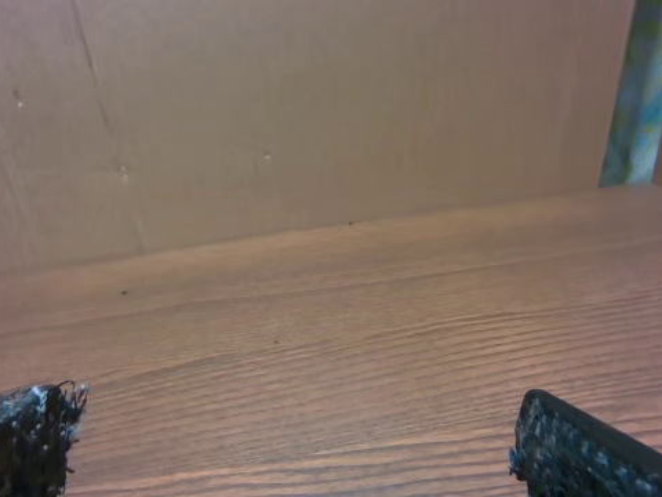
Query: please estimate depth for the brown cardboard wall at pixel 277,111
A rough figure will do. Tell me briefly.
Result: The camera is 57 centimeters from the brown cardboard wall at pixel 277,111.
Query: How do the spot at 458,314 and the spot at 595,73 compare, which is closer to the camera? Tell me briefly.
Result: Closer: the spot at 458,314
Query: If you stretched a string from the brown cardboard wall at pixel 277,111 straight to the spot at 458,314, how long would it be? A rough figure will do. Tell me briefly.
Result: Around 34 centimeters.
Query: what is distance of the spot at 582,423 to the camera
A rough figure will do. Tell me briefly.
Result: Depth: 8 centimeters.
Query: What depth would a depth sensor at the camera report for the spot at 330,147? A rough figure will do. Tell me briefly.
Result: About 60 centimeters.
